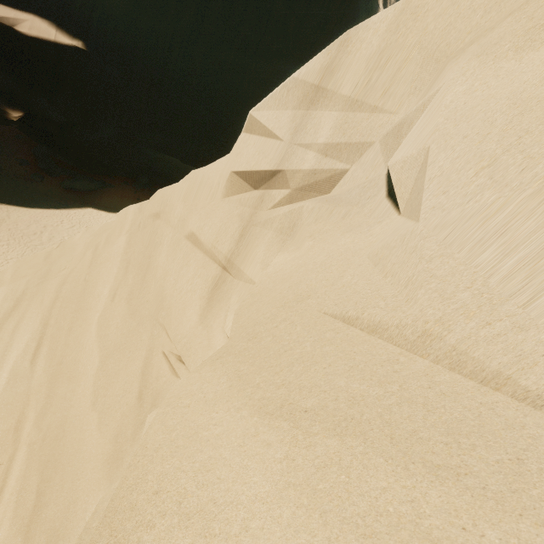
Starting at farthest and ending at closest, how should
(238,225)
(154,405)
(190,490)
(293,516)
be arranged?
(154,405), (238,225), (190,490), (293,516)

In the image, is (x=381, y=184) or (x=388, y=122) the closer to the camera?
(x=381, y=184)

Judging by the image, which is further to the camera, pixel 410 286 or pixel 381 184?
pixel 381 184

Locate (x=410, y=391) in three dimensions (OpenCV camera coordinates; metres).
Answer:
(0.66, 0.57, 1.29)

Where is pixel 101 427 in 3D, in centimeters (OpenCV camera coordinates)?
(-378, 346, 604)

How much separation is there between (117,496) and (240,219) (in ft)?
13.5

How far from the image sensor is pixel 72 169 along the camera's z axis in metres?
30.6

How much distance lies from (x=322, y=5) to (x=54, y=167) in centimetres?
3361

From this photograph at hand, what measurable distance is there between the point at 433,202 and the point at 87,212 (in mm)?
33422

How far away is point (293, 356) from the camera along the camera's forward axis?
6.08 ft

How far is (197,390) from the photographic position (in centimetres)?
201

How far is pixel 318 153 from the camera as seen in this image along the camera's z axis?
3.76m

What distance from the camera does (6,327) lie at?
7973 millimetres

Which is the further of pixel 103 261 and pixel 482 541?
pixel 103 261

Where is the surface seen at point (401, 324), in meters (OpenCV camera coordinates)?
(0.74, 0.30, 1.56)

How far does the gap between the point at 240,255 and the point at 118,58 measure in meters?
30.3

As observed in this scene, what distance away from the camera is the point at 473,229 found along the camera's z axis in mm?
1470

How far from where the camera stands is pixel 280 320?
235 centimetres

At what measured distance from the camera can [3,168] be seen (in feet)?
89.8

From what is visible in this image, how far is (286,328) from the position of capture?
87.5 inches

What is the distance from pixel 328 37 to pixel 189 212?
34.5 m

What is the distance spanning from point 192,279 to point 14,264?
9654 mm

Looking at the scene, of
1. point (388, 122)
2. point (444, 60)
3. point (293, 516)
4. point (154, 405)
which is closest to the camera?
point (293, 516)
